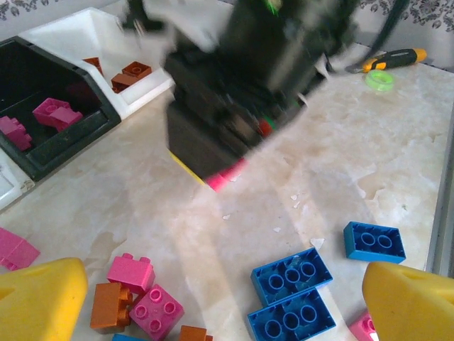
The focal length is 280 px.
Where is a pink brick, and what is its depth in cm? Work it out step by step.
Position in the image: (157, 312)
Edges: (141, 300), (172, 327)
Apparent size = sqrt((172 - 141)**2 + (327 - 300)**2) = 41 px
Actual size ~ 3.3 cm
Depth = focal length * actual size / apparent size = 280 * 3.3 / 41 = 22.5 cm
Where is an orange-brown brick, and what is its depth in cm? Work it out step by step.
Position in the image: (112, 298)
Edges: (93, 306), (127, 309)
Apparent size = sqrt((127 - 93)**2 + (309 - 306)**2) = 34 px
Actual size ~ 2.5 cm
Depth = focal length * actual size / apparent size = 280 * 2.5 / 34 = 20.6 cm
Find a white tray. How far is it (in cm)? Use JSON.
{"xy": [89, 33], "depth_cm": 43.7}
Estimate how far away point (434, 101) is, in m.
0.45
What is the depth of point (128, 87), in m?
0.36
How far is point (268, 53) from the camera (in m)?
0.13
